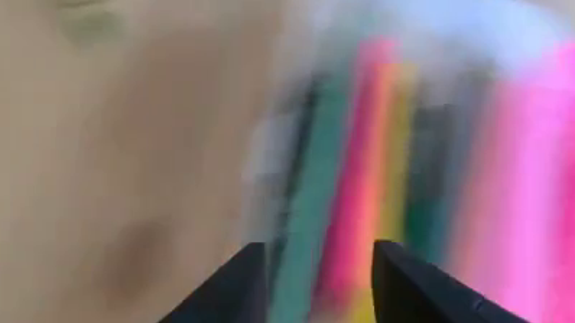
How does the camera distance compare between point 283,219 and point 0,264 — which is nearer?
point 0,264

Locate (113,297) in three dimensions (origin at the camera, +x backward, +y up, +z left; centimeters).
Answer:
(-18.4, -5.5, 7.0)

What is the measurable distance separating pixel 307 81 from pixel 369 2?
5.4 cm

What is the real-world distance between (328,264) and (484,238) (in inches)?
3.38

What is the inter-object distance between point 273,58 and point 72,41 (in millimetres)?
91

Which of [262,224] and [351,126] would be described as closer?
[262,224]

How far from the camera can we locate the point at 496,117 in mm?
260

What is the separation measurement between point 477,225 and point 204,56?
0.523ft

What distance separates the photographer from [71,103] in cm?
19.8

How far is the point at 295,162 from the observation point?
0.722 ft

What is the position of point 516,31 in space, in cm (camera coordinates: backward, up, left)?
(-24.7, 6.7, -11.7)

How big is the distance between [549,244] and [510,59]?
10.1 cm

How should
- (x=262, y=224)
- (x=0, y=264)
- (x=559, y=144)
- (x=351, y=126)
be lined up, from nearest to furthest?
(x=0, y=264)
(x=262, y=224)
(x=351, y=126)
(x=559, y=144)

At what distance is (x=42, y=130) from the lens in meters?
0.191

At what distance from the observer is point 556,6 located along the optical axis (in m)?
0.298

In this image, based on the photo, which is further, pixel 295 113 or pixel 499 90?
pixel 499 90

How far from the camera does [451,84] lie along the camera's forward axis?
256mm

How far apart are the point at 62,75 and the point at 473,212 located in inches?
8.09

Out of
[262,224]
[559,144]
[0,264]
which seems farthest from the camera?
[559,144]

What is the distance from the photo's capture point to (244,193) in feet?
0.691

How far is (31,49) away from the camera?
19.8 cm

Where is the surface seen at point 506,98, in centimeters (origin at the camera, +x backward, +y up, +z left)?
(-25.6, 3.3, -11.7)

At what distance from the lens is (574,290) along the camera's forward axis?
0.822ft
